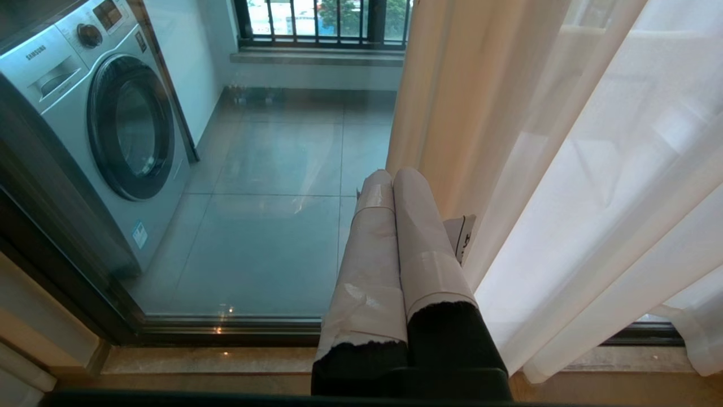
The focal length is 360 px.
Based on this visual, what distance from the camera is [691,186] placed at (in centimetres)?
50.0

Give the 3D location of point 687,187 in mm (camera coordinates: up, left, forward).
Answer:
(24, -448, 502)

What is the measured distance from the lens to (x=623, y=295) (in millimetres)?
687

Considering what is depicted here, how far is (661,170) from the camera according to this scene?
1.667 feet

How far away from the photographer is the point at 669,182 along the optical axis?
508mm

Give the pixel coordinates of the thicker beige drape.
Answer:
[452, 102]

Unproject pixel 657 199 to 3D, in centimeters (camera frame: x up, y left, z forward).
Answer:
(0.8, -42.8, 52.8)

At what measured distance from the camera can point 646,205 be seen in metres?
0.542

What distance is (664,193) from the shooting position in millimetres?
518

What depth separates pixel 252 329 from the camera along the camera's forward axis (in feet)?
3.093

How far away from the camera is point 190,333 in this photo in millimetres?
925
